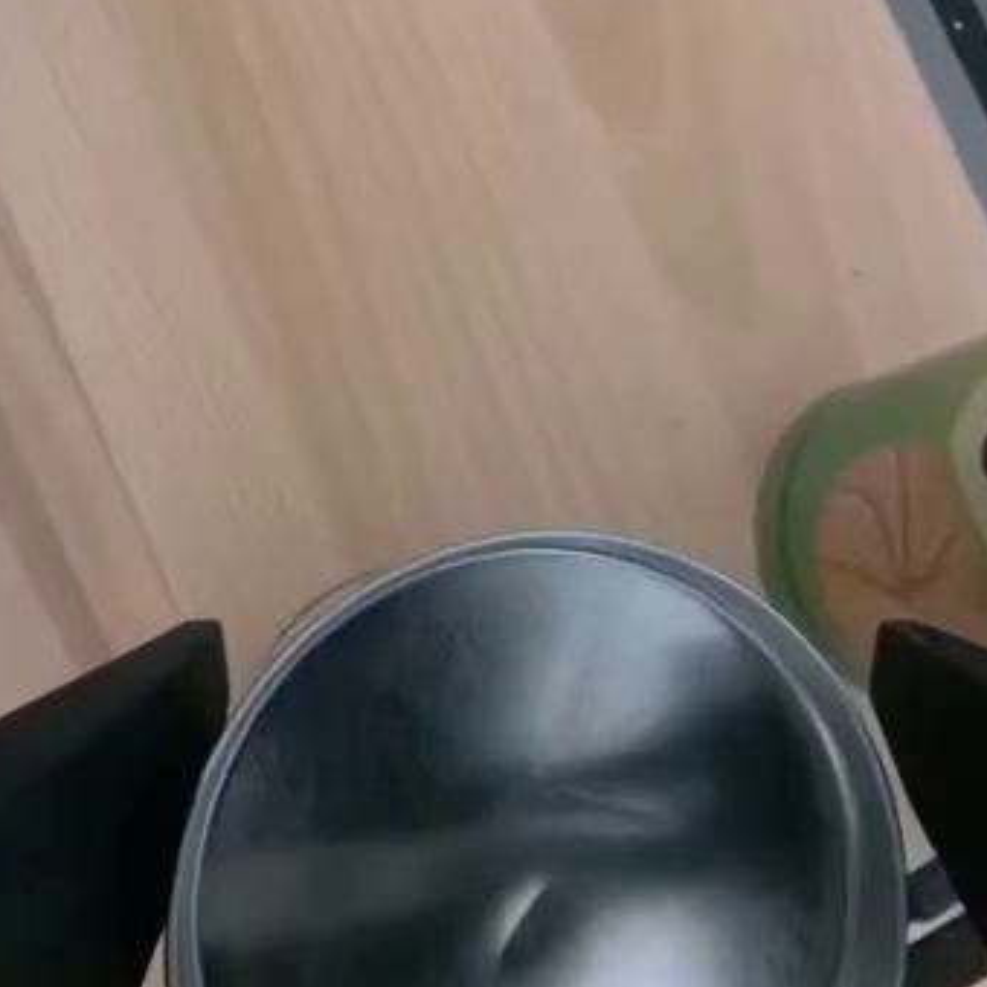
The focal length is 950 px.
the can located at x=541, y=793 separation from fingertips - 23mm
